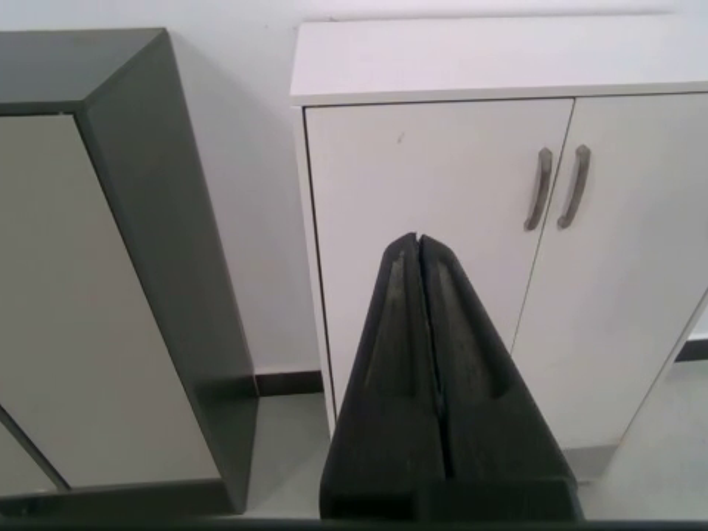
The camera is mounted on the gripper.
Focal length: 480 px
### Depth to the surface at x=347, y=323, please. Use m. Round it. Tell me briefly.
The surface at x=347, y=323 lies at roughly 0.59 metres from the camera.

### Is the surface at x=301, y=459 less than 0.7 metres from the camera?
nope

